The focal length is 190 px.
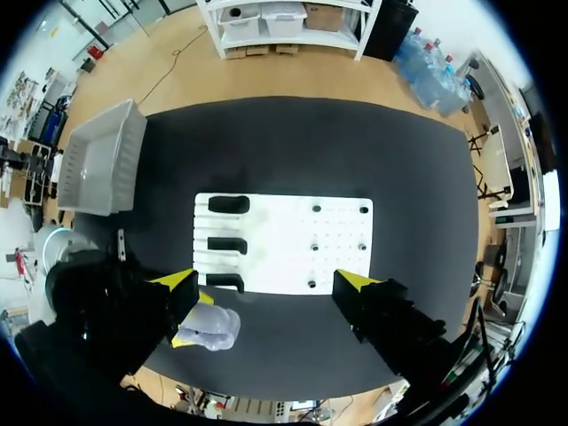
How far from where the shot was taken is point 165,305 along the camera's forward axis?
63 millimetres

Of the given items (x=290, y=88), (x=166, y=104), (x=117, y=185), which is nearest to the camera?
(x=117, y=185)

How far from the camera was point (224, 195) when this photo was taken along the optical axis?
0.988 ft

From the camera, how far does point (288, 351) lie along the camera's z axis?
275 millimetres

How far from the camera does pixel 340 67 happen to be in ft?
3.60

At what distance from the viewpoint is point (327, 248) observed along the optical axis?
279 mm

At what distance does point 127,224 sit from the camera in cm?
31.4

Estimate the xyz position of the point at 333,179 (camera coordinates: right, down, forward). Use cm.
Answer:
(10.0, -4.4, 29.6)

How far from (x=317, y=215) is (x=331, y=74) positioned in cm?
135.0

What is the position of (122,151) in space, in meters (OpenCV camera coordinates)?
(-0.288, -0.106, 0.262)

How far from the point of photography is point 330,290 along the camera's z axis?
0.27m

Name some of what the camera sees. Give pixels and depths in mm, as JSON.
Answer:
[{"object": "case", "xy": [210, 328], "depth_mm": 90}]

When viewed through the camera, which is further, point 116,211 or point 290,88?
point 290,88

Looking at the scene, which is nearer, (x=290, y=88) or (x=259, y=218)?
(x=259, y=218)

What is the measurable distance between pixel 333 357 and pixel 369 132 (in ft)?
1.45

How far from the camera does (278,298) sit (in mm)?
285

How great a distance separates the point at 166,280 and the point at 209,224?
0.22 meters

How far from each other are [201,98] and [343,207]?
1.37m
